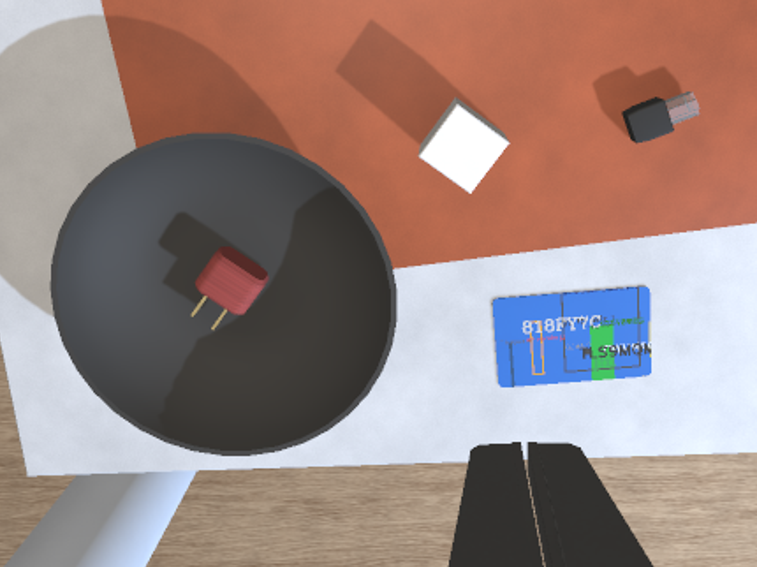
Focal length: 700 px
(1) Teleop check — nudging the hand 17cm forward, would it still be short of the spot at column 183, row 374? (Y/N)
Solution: Y
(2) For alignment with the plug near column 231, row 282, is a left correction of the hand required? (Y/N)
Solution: Y
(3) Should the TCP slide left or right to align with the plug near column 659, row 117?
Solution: right
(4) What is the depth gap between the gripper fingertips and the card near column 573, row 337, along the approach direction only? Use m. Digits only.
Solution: 0.272
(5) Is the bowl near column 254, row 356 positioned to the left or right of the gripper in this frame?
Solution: left
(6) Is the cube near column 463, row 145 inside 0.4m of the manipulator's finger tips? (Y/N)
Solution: Y
